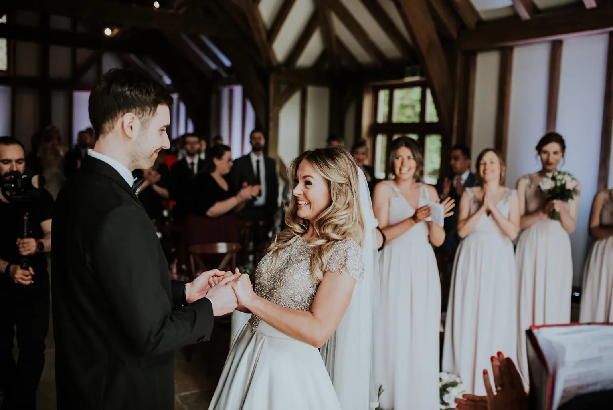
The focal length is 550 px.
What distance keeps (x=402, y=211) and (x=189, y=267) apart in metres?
2.02

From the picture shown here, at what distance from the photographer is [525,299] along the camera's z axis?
13.9ft

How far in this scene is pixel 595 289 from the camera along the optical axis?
14.1 feet

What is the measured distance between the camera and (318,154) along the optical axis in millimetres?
2078

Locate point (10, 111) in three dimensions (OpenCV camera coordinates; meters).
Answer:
(-7.60, -2.40, 14.02)

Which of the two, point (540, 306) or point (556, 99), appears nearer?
point (540, 306)

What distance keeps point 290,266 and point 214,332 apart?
10.7 feet

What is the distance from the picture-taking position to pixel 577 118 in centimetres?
608

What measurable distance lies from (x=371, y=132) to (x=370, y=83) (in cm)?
85

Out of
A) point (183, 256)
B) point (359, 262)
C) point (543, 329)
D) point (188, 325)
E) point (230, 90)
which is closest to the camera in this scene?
point (543, 329)

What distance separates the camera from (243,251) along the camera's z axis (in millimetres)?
5672

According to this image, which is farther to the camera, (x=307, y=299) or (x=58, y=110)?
(x=58, y=110)

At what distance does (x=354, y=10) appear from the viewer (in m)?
8.21

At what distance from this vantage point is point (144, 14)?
8812 mm

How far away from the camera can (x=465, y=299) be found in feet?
12.8

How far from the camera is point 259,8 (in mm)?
8570

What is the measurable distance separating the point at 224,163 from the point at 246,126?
7742mm

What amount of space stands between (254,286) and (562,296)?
293 centimetres

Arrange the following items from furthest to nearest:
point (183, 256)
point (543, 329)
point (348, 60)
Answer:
1. point (348, 60)
2. point (183, 256)
3. point (543, 329)

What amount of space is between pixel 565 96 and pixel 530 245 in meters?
2.71

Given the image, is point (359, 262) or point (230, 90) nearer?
point (359, 262)

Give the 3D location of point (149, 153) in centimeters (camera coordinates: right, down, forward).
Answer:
(-46, -15, 159)

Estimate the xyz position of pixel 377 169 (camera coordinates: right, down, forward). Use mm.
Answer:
(1263, -630, 9719)
